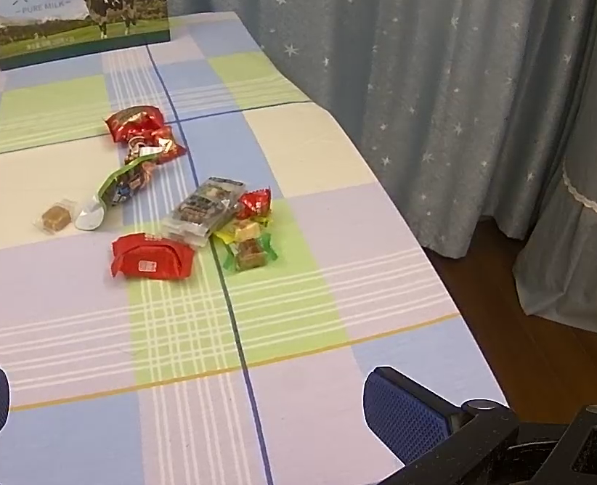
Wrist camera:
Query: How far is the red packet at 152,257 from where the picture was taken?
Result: About 0.407 m
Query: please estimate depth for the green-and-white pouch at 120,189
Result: About 0.468 m
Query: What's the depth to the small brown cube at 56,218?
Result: About 0.447 m
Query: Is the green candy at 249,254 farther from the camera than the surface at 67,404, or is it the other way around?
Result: The green candy at 249,254
